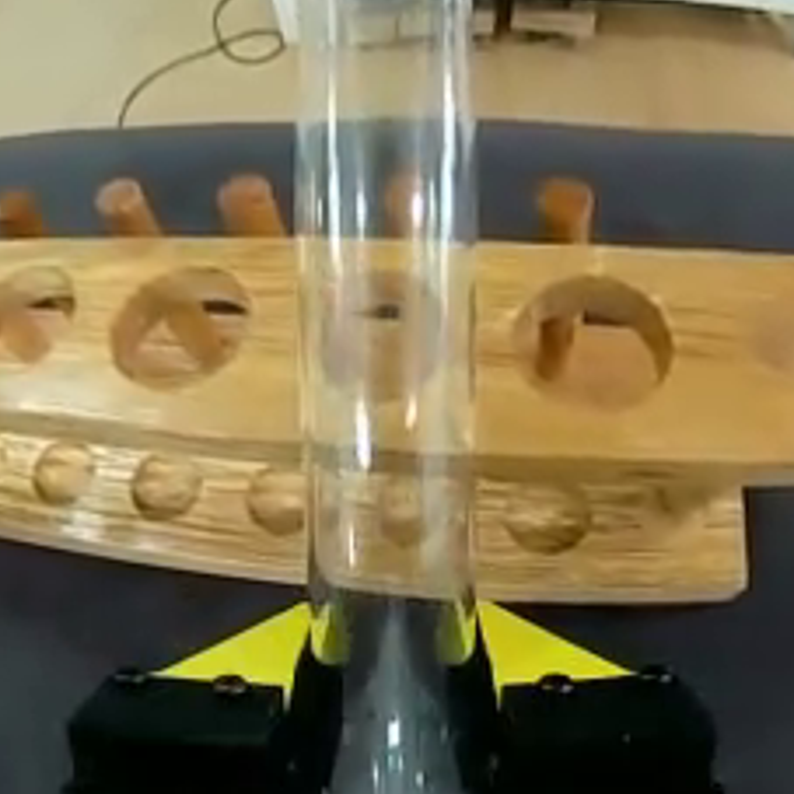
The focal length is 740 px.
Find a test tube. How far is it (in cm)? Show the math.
Pixel: (386, 131)
Edges: (306, 468), (466, 468)
Apparent size = 466 - 306 = 160 px
Real size ≈ 2.0 cm
Distance from the camera = focal length * real size / apparent size = 740 * 2.0 / 160 = 9.2 cm
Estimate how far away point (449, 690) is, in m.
0.09
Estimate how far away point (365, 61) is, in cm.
9.3
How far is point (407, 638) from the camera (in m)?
0.09
